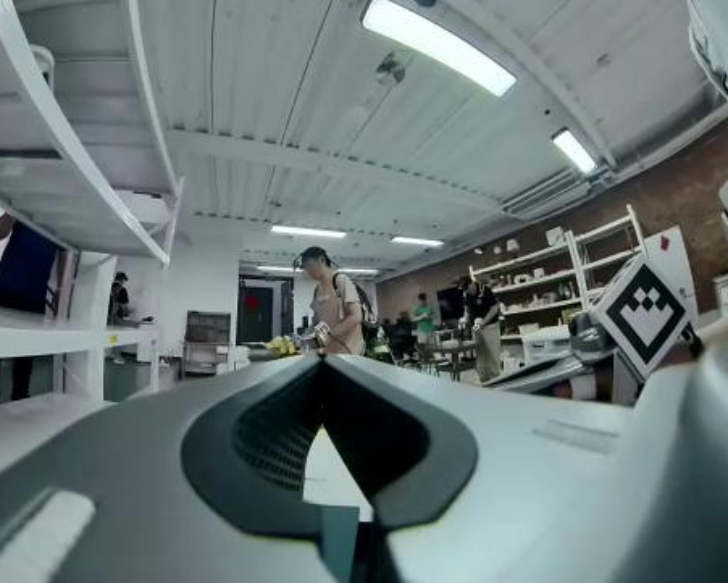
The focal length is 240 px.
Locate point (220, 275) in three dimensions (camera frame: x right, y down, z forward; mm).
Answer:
(-2707, -225, 4112)

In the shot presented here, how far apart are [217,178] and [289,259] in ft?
8.254

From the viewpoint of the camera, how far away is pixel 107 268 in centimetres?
95.4

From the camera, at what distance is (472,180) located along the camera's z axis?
307.6cm

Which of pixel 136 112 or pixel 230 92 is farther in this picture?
pixel 230 92

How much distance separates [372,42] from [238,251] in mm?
4192

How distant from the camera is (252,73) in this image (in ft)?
3.922

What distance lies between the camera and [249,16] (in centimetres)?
77.7

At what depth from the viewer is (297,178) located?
261.1 cm

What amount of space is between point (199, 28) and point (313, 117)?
117.9 centimetres

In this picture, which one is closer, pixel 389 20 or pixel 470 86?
pixel 389 20

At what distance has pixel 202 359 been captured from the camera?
371.6 centimetres

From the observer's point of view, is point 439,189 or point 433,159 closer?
point 433,159

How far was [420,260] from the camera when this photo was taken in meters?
5.036

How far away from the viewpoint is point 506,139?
228.1 cm

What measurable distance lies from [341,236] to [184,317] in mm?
3157

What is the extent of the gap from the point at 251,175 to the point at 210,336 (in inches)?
119.93

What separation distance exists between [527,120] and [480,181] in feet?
3.860

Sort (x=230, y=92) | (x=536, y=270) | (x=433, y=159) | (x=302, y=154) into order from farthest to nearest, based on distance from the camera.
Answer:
1. (x=536, y=270)
2. (x=433, y=159)
3. (x=302, y=154)
4. (x=230, y=92)

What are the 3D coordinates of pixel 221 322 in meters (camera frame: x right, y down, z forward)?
(-2.560, 0.657, 4.034)

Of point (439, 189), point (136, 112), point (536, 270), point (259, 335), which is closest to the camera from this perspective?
point (136, 112)

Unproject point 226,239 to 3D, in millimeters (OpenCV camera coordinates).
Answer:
(-2668, -945, 4173)

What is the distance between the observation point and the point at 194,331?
12.282ft
